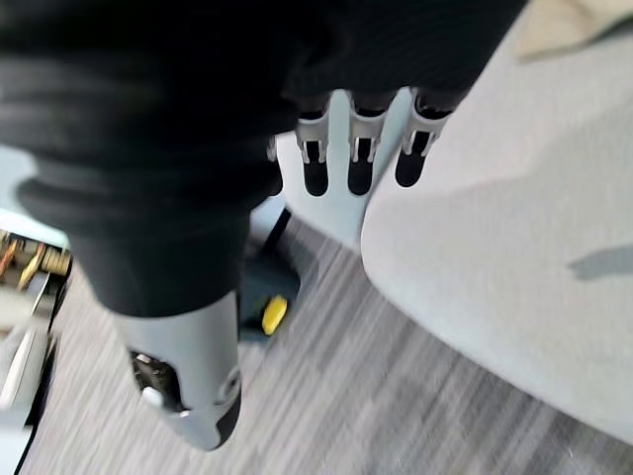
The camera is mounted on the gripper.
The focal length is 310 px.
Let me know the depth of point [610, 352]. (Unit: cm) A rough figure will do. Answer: 19 centimetres
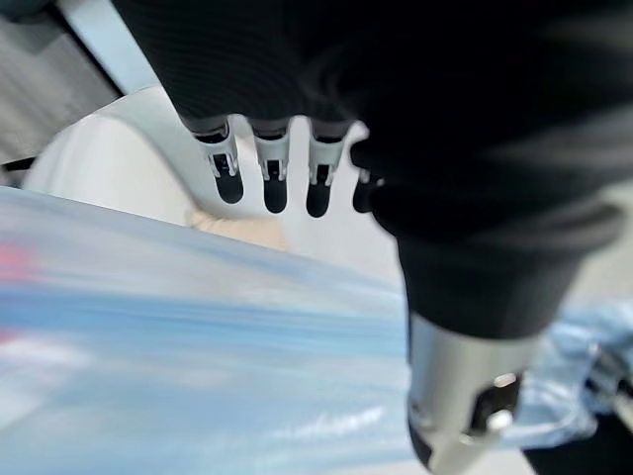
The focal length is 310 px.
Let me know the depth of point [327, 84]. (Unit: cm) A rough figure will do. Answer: 7 centimetres
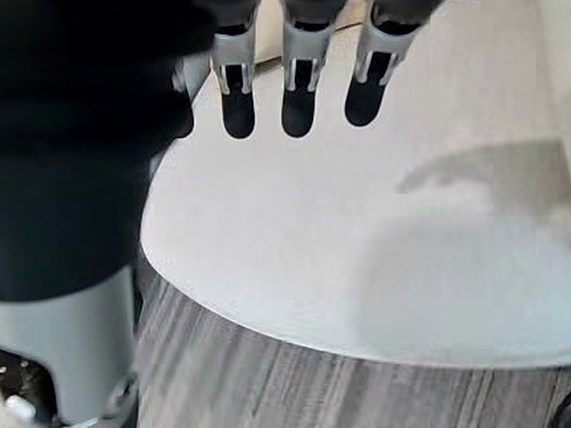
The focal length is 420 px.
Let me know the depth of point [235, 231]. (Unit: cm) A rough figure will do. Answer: 41 centimetres
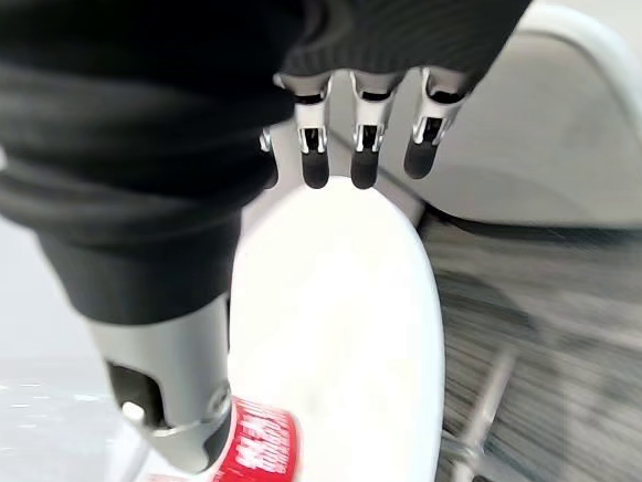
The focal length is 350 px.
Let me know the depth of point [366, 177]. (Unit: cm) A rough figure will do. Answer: 20 centimetres
